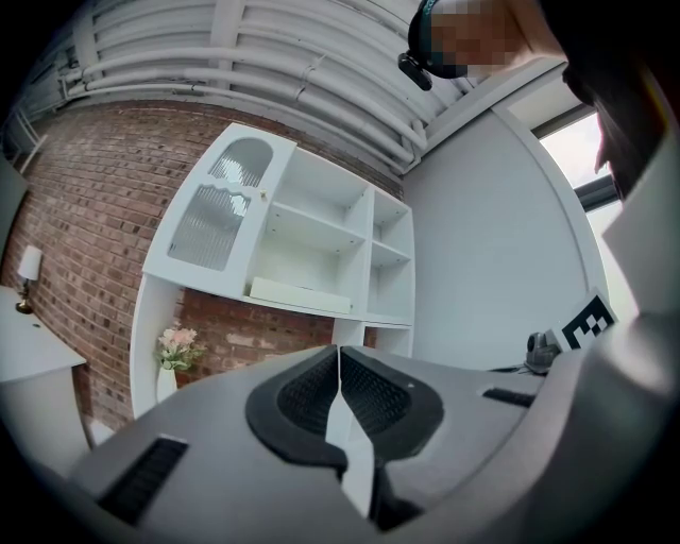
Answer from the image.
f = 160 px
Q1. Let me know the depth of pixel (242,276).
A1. Its depth is about 389 millimeters.

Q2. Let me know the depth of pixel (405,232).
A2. Its depth is about 864 millimeters.

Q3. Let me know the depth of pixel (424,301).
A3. Its depth is about 1043 millimeters.

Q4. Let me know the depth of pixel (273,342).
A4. Its depth is about 660 millimeters.

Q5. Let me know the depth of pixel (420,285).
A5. Its depth is about 1110 millimeters.

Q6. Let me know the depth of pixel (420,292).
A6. Its depth is about 1093 millimeters.

